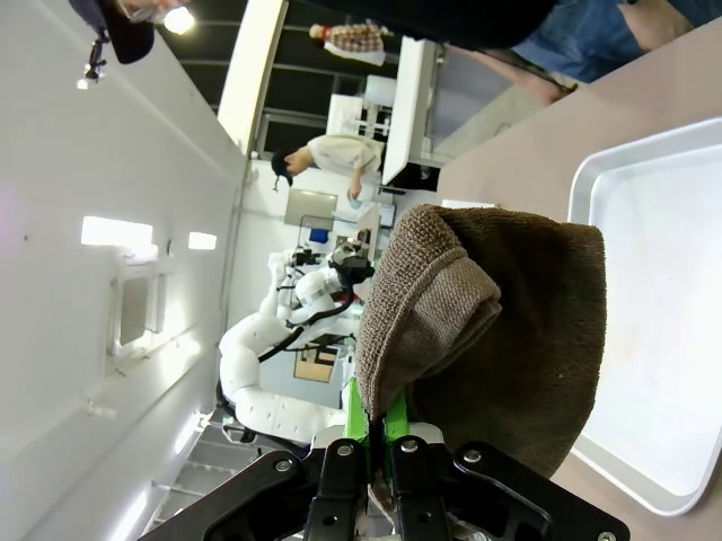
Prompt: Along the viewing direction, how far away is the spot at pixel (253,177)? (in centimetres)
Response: 593.1 cm.

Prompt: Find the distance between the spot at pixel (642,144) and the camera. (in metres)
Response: 0.355 m.

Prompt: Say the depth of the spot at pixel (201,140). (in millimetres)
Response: 3912 mm.

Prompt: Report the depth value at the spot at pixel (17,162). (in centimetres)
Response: 134.2 cm.

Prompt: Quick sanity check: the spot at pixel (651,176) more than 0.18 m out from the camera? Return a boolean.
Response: True

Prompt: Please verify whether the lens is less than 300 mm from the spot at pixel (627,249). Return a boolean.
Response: False

